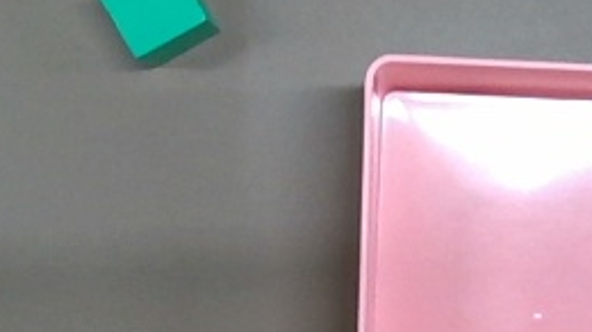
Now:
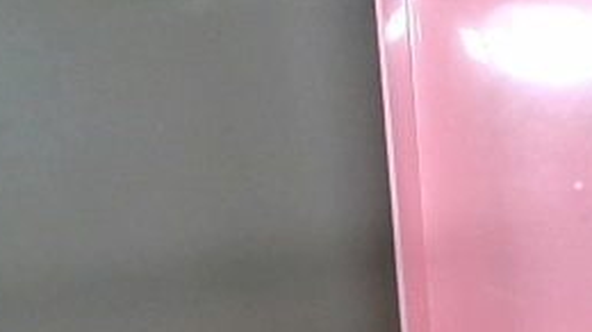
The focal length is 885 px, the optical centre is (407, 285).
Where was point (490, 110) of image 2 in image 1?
[456, 229]
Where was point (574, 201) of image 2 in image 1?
[533, 331]
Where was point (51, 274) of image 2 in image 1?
out of view
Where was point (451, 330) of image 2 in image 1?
out of view
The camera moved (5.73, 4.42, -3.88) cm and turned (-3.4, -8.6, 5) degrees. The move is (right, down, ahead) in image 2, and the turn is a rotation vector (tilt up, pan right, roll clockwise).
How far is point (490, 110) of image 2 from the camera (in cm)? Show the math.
Same point in image 1: (456, 229)
Lens distortion: small
Without the rotation = (456, 229) rotated by (3.4, 8.6, -5) degrees = (584, 164)
Disparity in x = 584 - 490 = 94 px
Pixels from centre = 584 - 407 = 177 px
Depth = (focal length * move right - pixels from centre * move ahead) / disparity = (885 * 5.73 - 177 * (-3.88)) / 94 = (5071.05 - (-686.76)) / 94 = 5757.81 / 94 = 61.3 cm
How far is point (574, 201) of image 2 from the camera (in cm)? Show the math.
Same point in image 1: (533, 331)
Lens distortion: small
Without the rotation = (533, 331) rotated by (3.4, 8.6, -5) degrees = (674, 262)
Disparity in x = 674 - 574 = 100 px
Pixels from centre = 674 - 407 = 267 px
Depth = (focal length * move right - pixels from centre * move ahead) / disparity = (885 * 5.73 - 267 * (-3.88)) / 100 = (5071.05 - (-1035.96)) / 100 = 6107.01 / 100 = 61.1 cm
